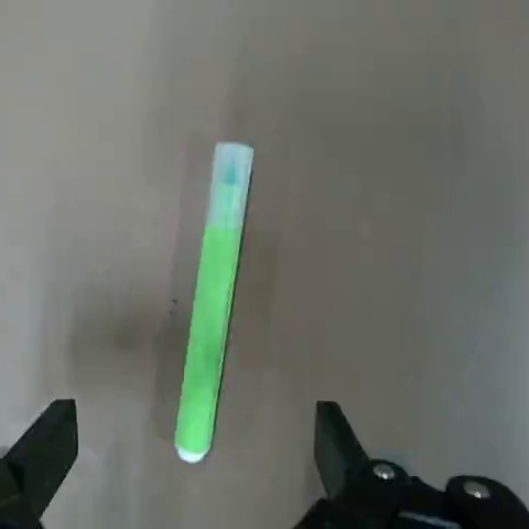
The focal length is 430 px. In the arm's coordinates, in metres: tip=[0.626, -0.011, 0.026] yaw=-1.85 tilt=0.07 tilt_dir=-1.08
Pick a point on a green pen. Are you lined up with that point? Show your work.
Green pen: at (214, 304)
Spot straight below the gripper: (199, 393)
Gap right in the image: about 0.006 m
Gap up in the image: about 0.036 m
Image right, in the arm's axes = (cos(yaw), sin(yaw)) = (cos(-1.85), sin(-1.85)) = (-0.276, -0.961)
Image up, in the arm's axes = (-sin(yaw), cos(yaw)) = (0.961, -0.276)
Move = gap right * image right + gap up * image up = 0.006 * (-0.276, -0.961) + 0.036 * (0.961, -0.276) = (0.033, -0.016) m
Goal = tip + move = (0.626, -0.011) + (0.033, -0.016) = (0.659, -0.027) m
Distance to move = sqrt(0.033^2 + (-0.016)^2) = 0.037 m
Lined up (within 0.02 m)? 0.037 >= 0.02, so no
